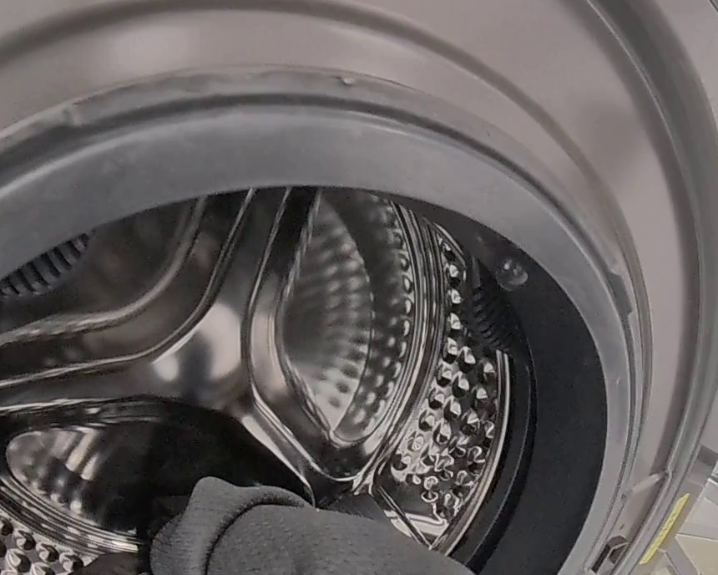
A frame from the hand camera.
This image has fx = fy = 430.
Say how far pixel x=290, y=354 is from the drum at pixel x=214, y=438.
about 112 millimetres

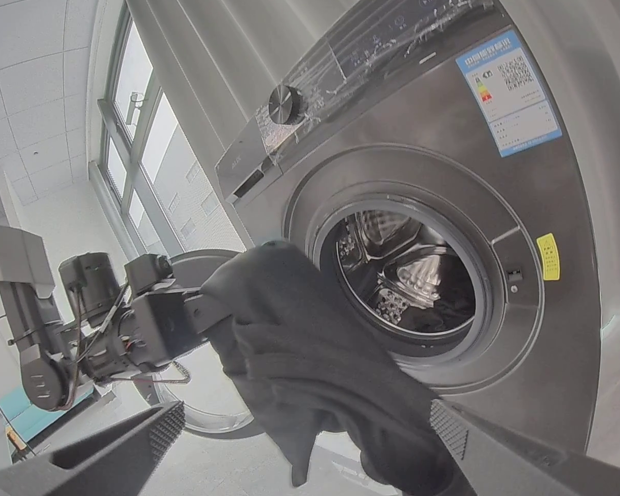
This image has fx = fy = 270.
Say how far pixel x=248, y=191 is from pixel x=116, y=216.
about 3773 millimetres

